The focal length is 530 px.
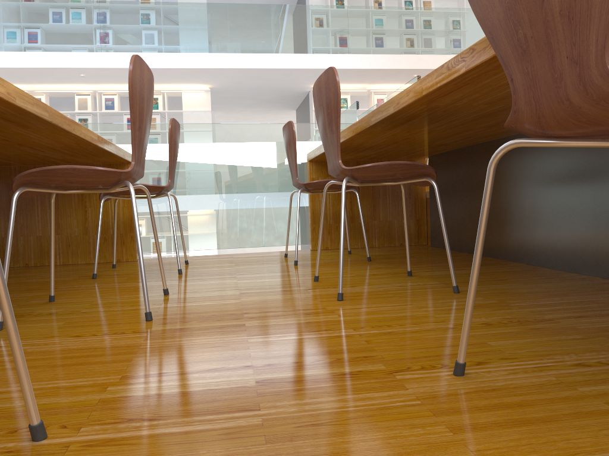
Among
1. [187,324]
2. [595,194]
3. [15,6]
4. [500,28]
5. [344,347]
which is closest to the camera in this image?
[500,28]

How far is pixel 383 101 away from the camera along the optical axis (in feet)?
13.8

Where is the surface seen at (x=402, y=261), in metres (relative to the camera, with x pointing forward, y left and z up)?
(2.50, -0.47, -0.16)

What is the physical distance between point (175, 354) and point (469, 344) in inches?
22.5

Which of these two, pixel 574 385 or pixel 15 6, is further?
pixel 15 6

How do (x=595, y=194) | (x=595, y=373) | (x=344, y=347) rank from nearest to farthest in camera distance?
(x=595, y=373)
(x=344, y=347)
(x=595, y=194)

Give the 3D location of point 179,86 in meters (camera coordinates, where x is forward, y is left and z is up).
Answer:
(8.74, 2.08, 2.35)

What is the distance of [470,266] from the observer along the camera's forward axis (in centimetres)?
221

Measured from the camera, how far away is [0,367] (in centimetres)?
98

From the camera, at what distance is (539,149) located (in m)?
2.10

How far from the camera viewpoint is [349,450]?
60cm

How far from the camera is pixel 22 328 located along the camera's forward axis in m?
1.31

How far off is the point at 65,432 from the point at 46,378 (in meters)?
0.26

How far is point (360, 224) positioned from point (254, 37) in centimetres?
546

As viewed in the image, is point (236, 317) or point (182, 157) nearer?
point (236, 317)

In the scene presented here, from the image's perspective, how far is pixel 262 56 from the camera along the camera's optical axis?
307 inches

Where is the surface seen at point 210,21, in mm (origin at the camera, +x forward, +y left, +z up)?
(7765, 1379, 3043)

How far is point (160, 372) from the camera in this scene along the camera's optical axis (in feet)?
3.01

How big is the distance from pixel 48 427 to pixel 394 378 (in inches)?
19.8

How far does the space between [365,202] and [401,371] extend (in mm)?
2502

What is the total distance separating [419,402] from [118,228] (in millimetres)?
2542

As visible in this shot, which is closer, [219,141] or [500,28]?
[500,28]

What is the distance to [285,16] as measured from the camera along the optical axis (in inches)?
312
